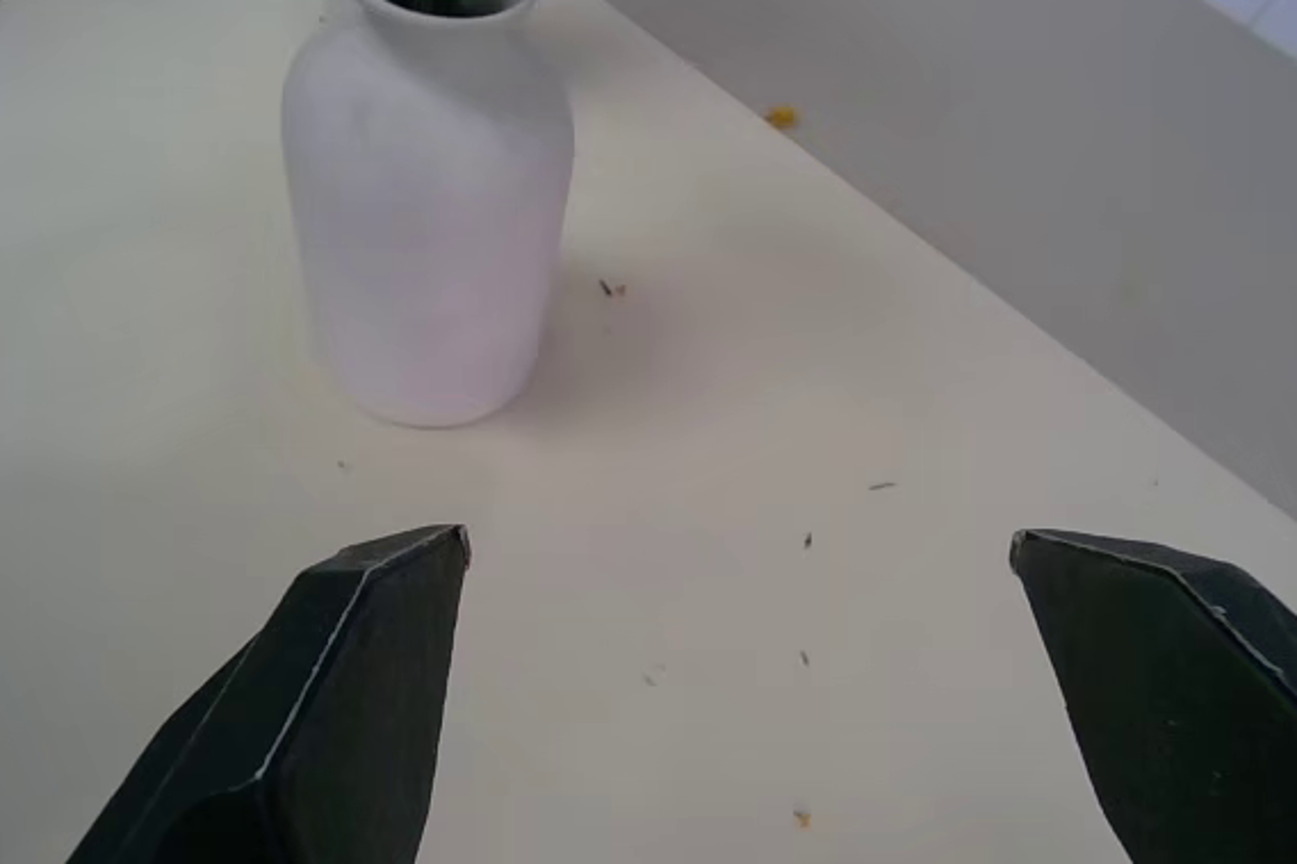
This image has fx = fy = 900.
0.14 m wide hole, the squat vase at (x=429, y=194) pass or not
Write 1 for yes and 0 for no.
1
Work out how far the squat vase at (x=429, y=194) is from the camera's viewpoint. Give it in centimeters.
22.6 cm.
